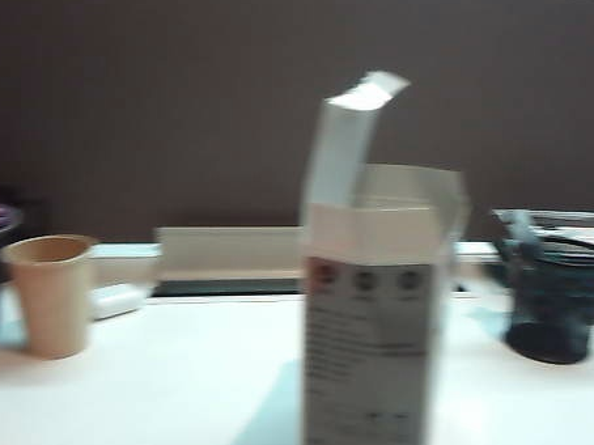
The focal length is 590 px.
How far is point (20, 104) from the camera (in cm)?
68.9
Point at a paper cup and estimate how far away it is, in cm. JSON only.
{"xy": [50, 268], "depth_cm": 49.2}
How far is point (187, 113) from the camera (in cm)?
71.7
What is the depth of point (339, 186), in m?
0.314
